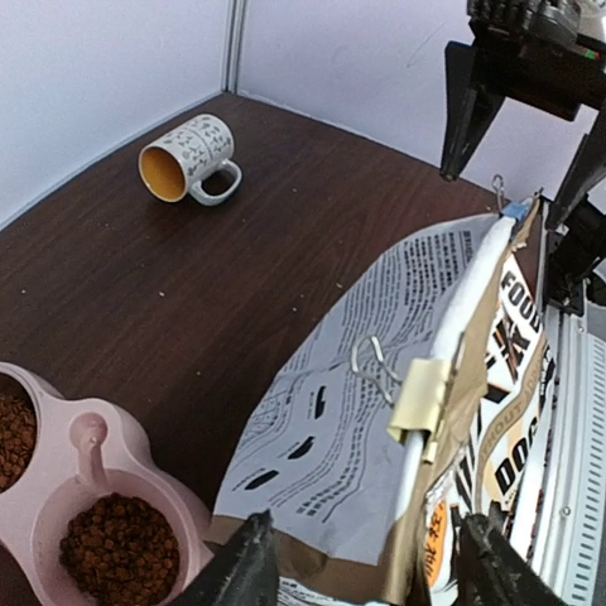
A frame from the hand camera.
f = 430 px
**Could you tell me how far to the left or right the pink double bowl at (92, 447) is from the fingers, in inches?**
left: 8.4

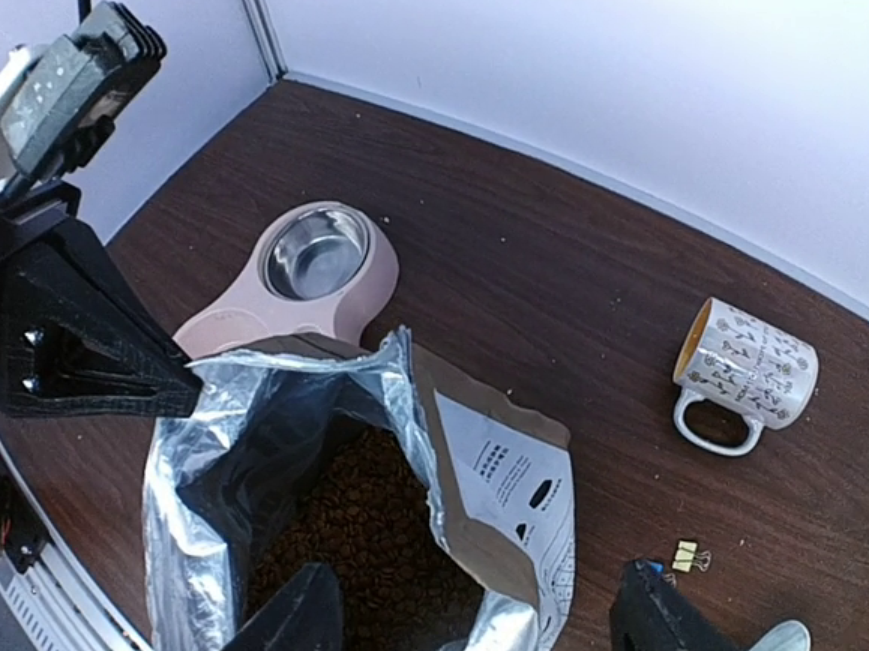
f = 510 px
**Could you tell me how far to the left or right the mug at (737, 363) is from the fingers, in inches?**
right: 9.0

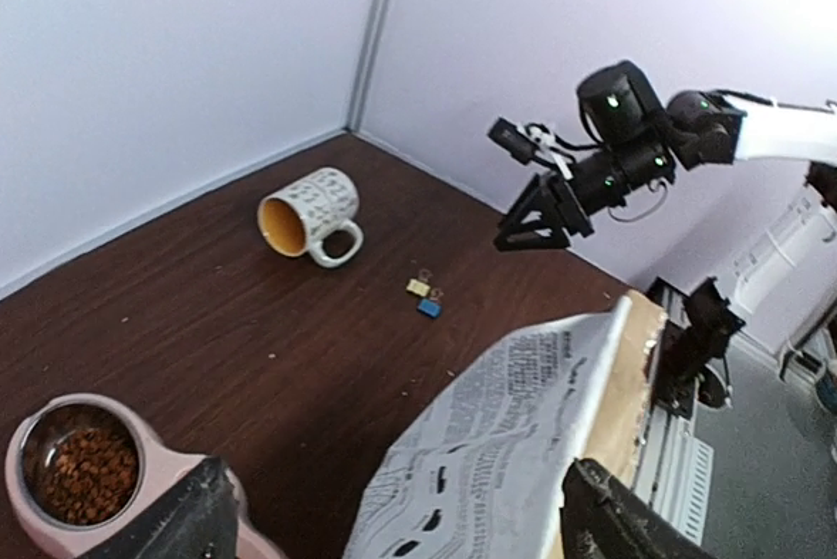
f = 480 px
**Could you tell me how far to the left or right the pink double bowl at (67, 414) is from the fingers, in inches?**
left: 11.6

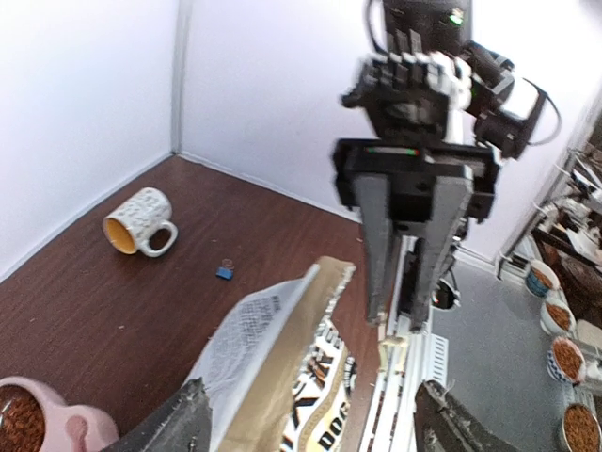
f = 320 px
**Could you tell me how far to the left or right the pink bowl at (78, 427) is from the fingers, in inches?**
left: 11.4

